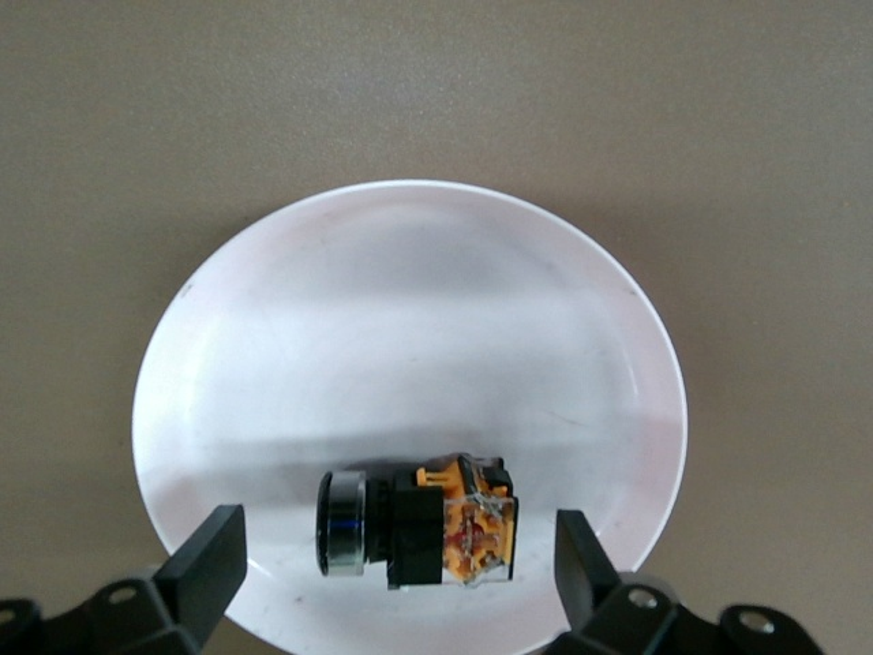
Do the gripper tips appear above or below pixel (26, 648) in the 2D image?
above
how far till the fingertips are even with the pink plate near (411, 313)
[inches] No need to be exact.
1 in
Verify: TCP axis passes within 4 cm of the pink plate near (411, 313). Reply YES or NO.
NO
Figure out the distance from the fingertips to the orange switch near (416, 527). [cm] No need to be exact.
1 cm
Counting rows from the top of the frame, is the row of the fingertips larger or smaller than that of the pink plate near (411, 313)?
larger
